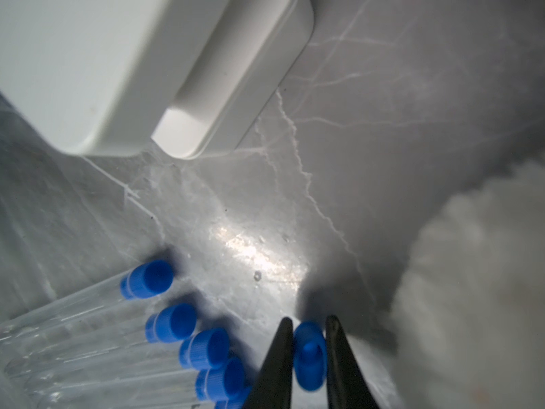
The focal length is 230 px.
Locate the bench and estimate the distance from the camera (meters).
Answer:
[259,255], 0.104 meters

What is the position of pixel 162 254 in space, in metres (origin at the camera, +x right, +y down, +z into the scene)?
(-0.054, 0.023, 0.125)

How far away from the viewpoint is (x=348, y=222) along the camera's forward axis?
0.09m

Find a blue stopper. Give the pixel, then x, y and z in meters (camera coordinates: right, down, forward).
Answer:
[309,358], at (0.016, 0.058, 0.093)

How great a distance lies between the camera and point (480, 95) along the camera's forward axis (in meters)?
0.06

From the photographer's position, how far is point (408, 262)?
0.08 metres

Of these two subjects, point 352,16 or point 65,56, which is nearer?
point 65,56

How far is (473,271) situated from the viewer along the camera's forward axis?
7.3 centimetres

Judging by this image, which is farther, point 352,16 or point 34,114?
point 352,16

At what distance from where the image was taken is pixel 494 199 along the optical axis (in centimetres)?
6.7

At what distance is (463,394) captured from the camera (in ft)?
0.27

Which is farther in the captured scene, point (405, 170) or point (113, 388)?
point (113, 388)

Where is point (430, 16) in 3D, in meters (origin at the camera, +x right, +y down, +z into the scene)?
(0.050, -0.056, 0.066)

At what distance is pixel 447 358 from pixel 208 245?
109mm

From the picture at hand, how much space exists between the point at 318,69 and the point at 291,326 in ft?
0.31

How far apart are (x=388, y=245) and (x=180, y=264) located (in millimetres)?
98

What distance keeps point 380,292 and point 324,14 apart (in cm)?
9.8

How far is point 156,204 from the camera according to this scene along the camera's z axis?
0.395 ft

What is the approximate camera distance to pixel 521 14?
0.187 ft
